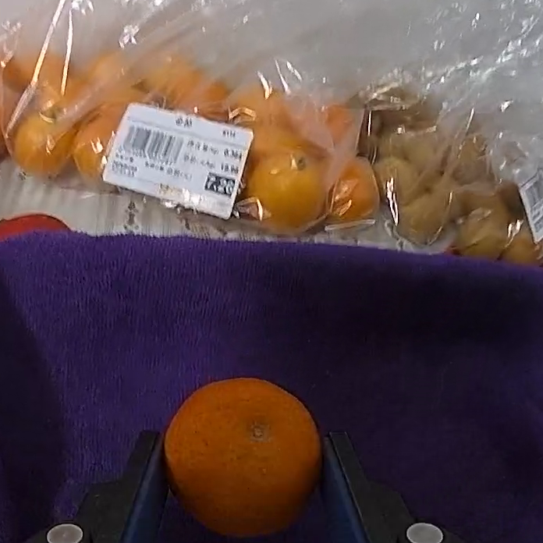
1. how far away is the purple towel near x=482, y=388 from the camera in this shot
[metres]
Looks like 0.171 m.
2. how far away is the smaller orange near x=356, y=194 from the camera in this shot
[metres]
Looks like 0.199 m.
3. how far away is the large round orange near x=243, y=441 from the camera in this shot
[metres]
Looks like 0.108 m.
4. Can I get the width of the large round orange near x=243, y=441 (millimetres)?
Maybe 37 mm.
